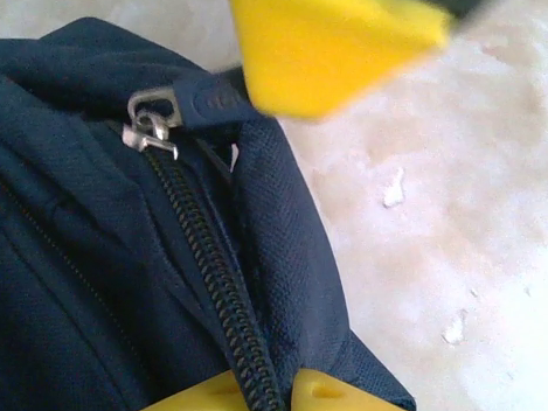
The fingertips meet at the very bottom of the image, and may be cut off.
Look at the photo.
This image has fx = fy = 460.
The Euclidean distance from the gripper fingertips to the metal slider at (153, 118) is 6 cm.
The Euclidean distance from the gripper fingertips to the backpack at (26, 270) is 6 cm.
